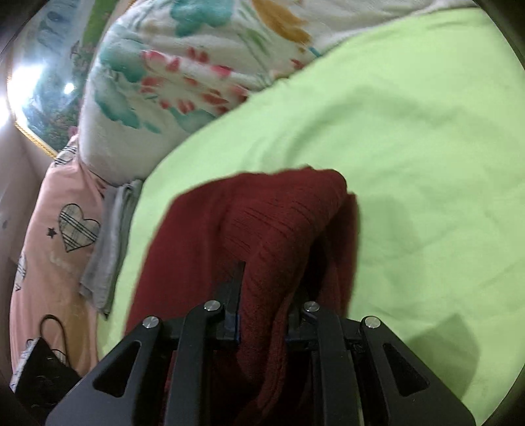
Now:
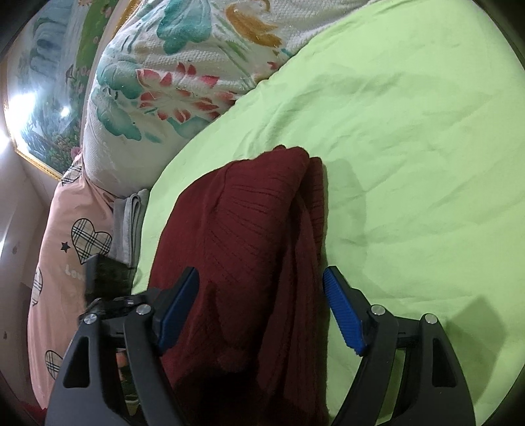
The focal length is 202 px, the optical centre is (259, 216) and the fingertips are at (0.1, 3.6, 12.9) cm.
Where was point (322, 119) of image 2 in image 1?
[359, 142]
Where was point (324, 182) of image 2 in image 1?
[357, 227]
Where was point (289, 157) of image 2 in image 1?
[320, 183]
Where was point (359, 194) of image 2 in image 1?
[401, 253]
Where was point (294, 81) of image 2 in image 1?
[323, 87]
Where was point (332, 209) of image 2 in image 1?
[364, 265]
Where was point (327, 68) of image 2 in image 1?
[369, 80]
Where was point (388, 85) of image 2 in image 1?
[445, 118]
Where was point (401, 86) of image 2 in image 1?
[460, 124]
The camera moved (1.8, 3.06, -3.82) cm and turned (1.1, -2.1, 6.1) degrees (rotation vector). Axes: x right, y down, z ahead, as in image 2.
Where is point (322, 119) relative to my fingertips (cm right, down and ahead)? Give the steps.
Same point in image 1: (359, 142)
Lens distortion: too large to triangulate
Depth ≈ 18.0 cm
Right of the camera ≈ 6.3 cm
Down from the camera ≈ -9.8 cm
From the fingertips = (right, down, depth) - fingertips = (6.3, -9.8, 18.0) - (0.1, 3.6, 12.9) = (6.2, -13.4, 5.1) cm
Between the fingers? no
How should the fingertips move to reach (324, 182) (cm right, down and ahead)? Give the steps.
Same point in image 1: (357, 227)
Lens distortion: too large to triangulate
Depth ≈ 16.1 cm
Right of the camera ≈ 5.4 cm
Down from the camera ≈ -2.8 cm
From the fingertips = (right, down, depth) - fingertips = (5.4, -2.8, 16.1) - (0.1, 3.6, 12.9) = (5.3, -6.4, 3.2) cm
Between the fingers? no
